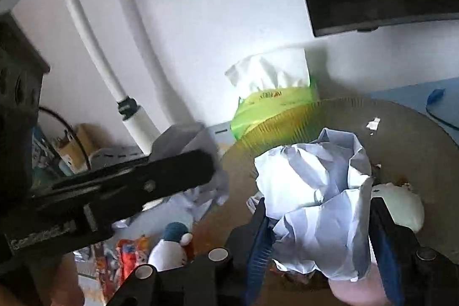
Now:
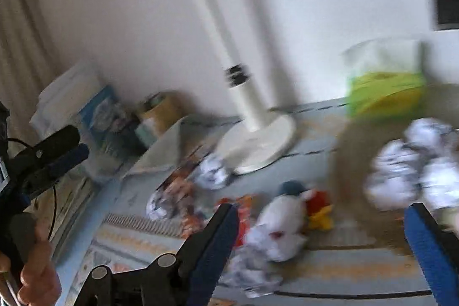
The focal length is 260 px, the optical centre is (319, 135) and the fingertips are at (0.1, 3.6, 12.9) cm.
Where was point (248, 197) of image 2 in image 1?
[143, 238]
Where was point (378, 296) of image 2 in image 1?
out of view
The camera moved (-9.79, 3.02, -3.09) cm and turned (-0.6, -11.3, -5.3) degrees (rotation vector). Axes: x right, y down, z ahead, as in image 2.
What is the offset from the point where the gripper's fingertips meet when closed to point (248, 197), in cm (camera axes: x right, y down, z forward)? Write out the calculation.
Match in image 1: (143, 238)
Lens distortion: too large to triangulate
Depth by eye ≈ 35.4 cm
Right of the camera ≈ -10.1 cm
Down from the camera ≈ 8.8 cm
Offset = (right, down, depth) - fingertips = (-10.1, 8.8, 35.4) - (0.1, 3.6, 12.9) = (-10.2, 5.2, 22.5) cm
Between the fingers? no
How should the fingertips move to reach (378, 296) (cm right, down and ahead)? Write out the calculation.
Match in image 1: out of view, so can't triangulate
Depth by eye ≈ 22.2 cm
Right of the camera ≈ 6.1 cm
Down from the camera ≈ 16.2 cm
Offset = (right, down, depth) - fingertips = (6.1, 16.2, 22.2) - (0.1, 3.6, 12.9) = (6.0, 12.6, 9.3) cm
Between the fingers? no
